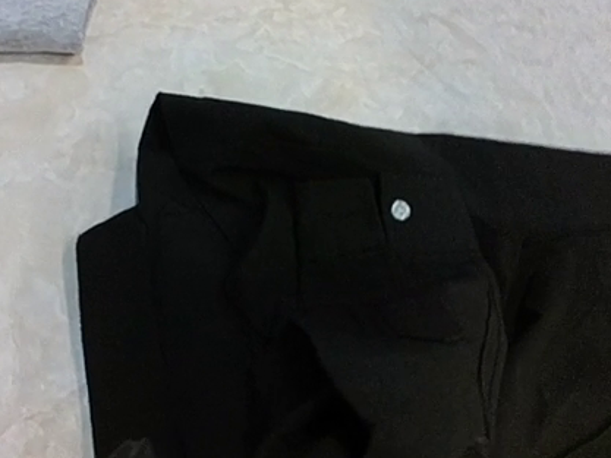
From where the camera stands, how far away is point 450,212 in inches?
11.25

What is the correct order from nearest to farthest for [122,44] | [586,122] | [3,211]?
[3,211] → [122,44] → [586,122]

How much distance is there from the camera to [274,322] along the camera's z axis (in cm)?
24.2

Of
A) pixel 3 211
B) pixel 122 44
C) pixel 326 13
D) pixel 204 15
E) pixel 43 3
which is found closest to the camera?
pixel 3 211

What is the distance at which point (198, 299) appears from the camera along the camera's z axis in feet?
0.779

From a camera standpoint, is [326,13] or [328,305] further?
[326,13]

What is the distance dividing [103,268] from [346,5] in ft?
0.981

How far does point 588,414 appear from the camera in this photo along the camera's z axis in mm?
262

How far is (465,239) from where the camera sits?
280 mm

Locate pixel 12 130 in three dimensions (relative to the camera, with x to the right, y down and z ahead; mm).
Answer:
(-176, -58, 260)

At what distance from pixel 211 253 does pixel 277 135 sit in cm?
7.4

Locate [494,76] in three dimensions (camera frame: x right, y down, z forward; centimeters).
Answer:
(16.9, -13.6, 41.0)

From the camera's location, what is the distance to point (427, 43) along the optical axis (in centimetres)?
40.3

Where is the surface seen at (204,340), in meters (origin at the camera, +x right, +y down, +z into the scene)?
(-0.048, 0.053, 0.229)

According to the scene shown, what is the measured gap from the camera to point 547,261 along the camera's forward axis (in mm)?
316

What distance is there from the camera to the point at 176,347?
224 mm

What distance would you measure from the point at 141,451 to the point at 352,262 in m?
0.186

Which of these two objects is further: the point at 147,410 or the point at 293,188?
the point at 293,188

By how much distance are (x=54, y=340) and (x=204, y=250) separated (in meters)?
0.089

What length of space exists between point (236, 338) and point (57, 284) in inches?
3.78

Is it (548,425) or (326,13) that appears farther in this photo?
(326,13)

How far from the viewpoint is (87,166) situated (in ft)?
0.870

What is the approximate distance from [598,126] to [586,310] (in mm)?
225
